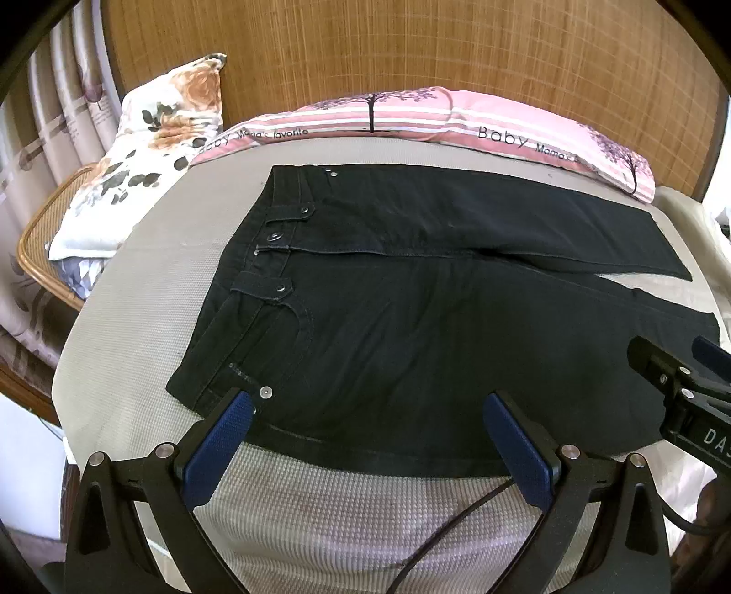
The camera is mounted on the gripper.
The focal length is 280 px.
[request] Next, the distance between the floral pillow at pixel (151, 151) and the spot at (186, 104). Tell me briefly.
[reply] Looks like 0.148 m.
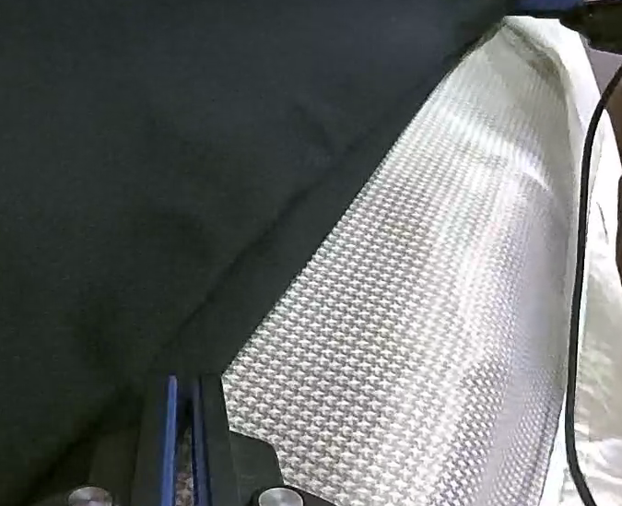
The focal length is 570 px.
[request] Next, the distance between the spot at (124, 347) and the spot at (361, 379). Tell me briefly.
[reply] Looks like 0.066 m.
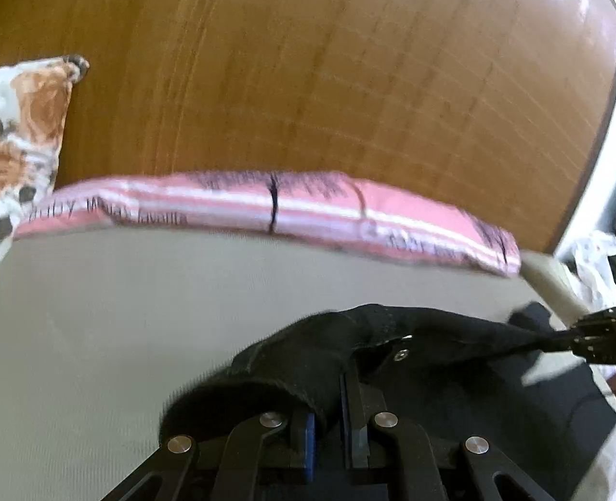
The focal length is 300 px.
[request] Next, the distance between the wooden headboard at pixel (324, 78) and the spot at (98, 198). Tell me briefly.
[reply] Looks like 0.429 m.
